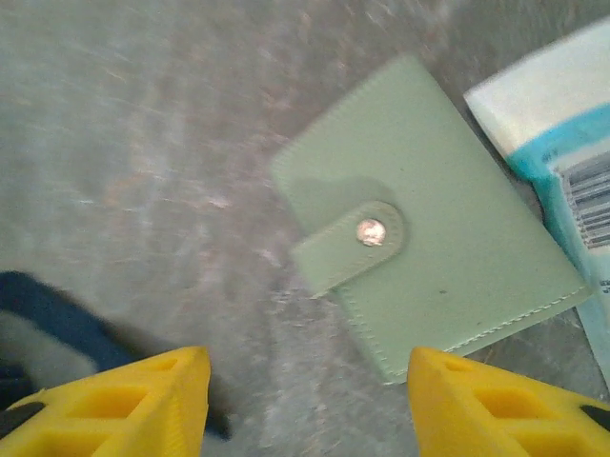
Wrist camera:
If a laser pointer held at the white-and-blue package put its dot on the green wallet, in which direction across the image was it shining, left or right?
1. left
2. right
1.
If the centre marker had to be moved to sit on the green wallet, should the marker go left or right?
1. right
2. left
1.
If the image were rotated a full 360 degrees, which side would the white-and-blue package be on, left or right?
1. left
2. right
2.
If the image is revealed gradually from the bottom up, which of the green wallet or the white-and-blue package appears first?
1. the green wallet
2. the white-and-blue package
1.
